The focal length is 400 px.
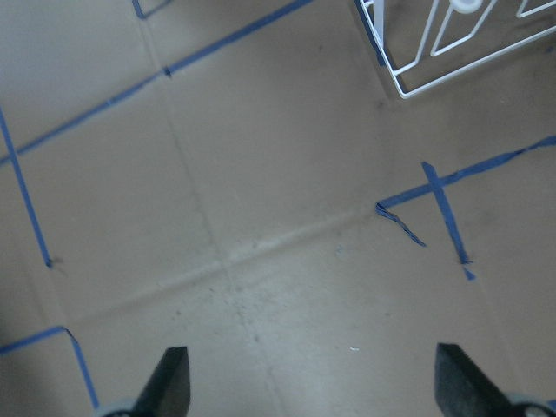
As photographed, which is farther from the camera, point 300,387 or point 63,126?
point 63,126

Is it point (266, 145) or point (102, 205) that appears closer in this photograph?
point (266, 145)

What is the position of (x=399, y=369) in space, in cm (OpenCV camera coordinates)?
(12.6, 17.1, 42.8)

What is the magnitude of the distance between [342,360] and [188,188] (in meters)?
0.27

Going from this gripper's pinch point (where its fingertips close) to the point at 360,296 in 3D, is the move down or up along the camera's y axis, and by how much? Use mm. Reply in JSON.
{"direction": "down", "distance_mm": 38}

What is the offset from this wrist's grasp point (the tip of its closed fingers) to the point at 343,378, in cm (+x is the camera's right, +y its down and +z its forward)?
(5.8, 12.9, 28.3)

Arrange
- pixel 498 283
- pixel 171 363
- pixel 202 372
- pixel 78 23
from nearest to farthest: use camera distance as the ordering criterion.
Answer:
pixel 171 363, pixel 498 283, pixel 202 372, pixel 78 23

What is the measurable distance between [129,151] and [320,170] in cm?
24.2

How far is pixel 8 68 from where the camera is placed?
55.0 centimetres

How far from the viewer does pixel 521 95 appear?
39.4 centimetres

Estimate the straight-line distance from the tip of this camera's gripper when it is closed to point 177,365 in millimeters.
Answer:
54

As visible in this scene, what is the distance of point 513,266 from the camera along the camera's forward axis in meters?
0.40

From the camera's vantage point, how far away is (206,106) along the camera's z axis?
0.48m

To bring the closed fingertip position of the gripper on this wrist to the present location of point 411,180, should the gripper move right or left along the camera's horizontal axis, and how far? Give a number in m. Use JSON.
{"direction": "right", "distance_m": 0.125}

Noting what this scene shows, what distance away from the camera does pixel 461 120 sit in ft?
1.34

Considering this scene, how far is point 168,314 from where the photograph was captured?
496mm

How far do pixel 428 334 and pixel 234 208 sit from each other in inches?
9.91

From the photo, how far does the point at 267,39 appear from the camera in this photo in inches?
17.98

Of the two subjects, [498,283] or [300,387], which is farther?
[300,387]

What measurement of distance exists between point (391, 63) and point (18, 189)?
50.7 centimetres

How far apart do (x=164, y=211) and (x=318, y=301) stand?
21.4cm

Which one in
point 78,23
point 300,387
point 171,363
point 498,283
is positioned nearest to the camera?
point 171,363

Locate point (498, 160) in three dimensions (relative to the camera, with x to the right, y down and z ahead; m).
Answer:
(0.217, -0.048, 0.400)

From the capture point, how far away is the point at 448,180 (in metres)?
0.41

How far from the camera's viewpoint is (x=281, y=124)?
455 mm

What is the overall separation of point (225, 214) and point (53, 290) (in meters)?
0.27

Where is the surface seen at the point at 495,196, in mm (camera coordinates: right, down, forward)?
(215, -12, 402)
